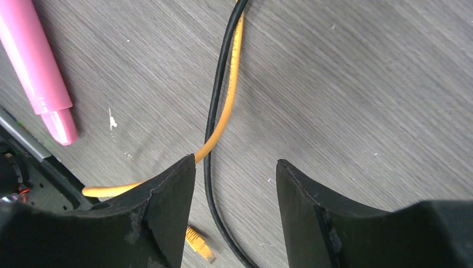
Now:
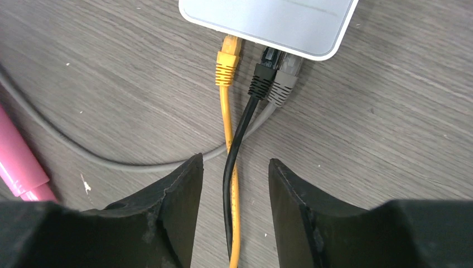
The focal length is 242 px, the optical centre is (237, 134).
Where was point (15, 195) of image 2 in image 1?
[36, 112]
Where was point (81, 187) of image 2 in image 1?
[105, 122]
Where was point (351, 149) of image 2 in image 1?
[413, 144]
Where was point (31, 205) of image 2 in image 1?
on the gripper
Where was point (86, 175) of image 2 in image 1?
[115, 110]
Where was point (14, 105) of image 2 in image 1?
[46, 14]
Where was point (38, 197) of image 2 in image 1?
[61, 121]
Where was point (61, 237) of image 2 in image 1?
on the gripper
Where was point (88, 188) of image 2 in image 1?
[114, 125]
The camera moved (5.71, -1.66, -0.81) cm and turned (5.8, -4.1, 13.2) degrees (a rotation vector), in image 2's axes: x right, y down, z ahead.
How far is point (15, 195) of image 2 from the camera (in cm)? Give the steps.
In image 1: (36, 112)
Lens distortion: small
Without the rotation = (36, 112) rotated by (-5.8, 4.1, -13.2) degrees = (66, 179)
Shift in x = 66 − 15 = 51 px
Pixels from centre = 66 − 237 = -171 px
Depth = (focal length × move right − pixels from centre × move ahead) / shift = (242 × 5.71 − (-171) × (-0.81)) / 51 = (1381.82 − 138.51) / 51 = 1243.31 / 51 = 24.4 cm
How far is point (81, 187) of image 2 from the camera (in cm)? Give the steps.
In image 1: (105, 122)
Lens distortion: small
Without the rotation = (105, 122) rotated by (-5.8, 4.1, -13.2) degrees = (129, 174)
Shift in x = 129 − 81 = 48 px
Pixels from centre = 129 − 237 = -108 px
Depth = (focal length × move right − pixels from centre × move ahead) / shift = (242 × 5.71 − (-108) × (-0.81)) / 48 = (1381.82 − 87.48) / 48 = 1294.34 / 48 = 27.0 cm
